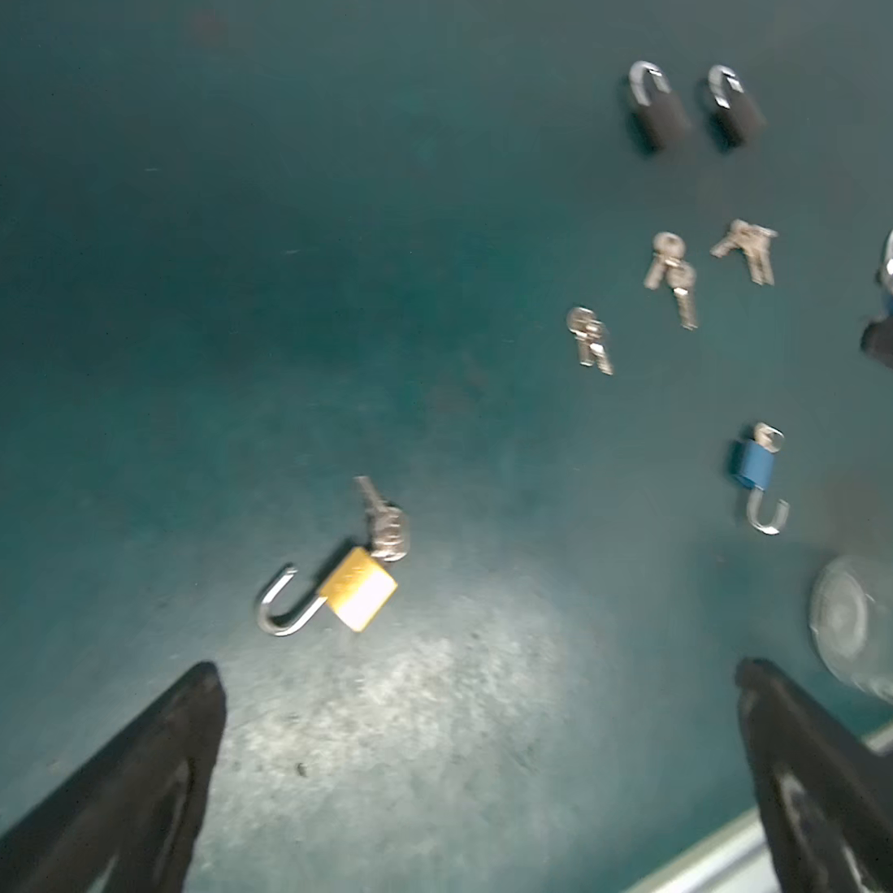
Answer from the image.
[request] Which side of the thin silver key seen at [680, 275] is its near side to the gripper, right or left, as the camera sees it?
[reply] Left
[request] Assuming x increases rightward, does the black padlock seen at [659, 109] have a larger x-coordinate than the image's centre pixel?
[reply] Yes
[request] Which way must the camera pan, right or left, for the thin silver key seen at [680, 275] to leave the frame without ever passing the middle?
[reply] Left
